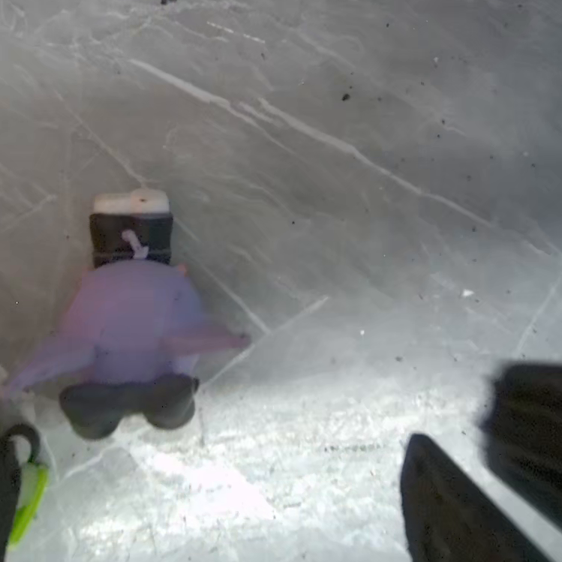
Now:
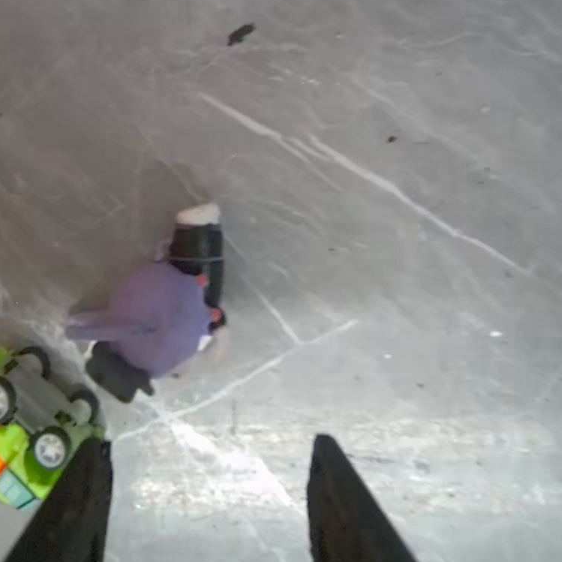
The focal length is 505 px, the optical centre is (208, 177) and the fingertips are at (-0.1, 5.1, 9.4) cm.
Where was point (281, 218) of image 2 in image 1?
[236, 193]
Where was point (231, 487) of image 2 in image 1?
[205, 509]
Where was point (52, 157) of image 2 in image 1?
out of view
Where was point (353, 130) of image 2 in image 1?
[305, 90]
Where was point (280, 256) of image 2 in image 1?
[238, 237]
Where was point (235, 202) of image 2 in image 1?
[184, 181]
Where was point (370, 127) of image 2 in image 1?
[322, 86]
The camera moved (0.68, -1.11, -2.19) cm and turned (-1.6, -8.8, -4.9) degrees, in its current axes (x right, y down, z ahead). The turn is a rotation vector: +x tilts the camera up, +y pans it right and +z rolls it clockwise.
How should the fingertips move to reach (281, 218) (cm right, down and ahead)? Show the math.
Same point in image 1: (236, 193)
Lens distortion: small
With the camera's turn undone = (236, 193) rotated by (1.6, 8.8, 4.9) degrees = (314, 185)
Shift in x = 314 - 281 = 33 px
Pixels from centre = 314 - 208 = 106 px
Depth = (focal length × move right - pixels from centre × move ahead) / shift = (505 × 0.68 - 106 × (-2.19)) / 33 = (343.4 - (-232.14)) / 33 = 575.54 / 33 = 17.4 cm
Right of the camera = (x - centre x) × depth / focal length = (281 - 208) × 17.4 / 505 = 2.5 cm
Down from the camera = (y - centre y) × depth / focal length = (218 - 177) × 17.4 / 505 = 1.4 cm
From the fingertips = (right, down, depth) - fingertips = (2.5, 1.4, 17.4) - (-0.1, 5.1, 9.4) = (2.6, -3.7, 8.0) cm
Would closing now pinch that exact spot? no
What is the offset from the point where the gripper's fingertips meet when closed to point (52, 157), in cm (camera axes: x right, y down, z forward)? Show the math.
Same point in image 1: out of view, so can't triangulate
Depth ≈ 17.9 cm
Right of the camera = (x - centre x) × depth / focal length = (52 - 208) × 17.9 / 505 = -5.5 cm
Down from the camera = (y - centre y) × depth / focal length = (157 - 177) × 17.9 / 505 = -0.7 cm
From the fingertips = (right, down, depth) - fingertips = (-5.5, -0.7, 17.9) - (-0.1, 5.1, 9.4) = (-5.4, -5.8, 8.5) cm
Would closing now pinch that exact spot? no
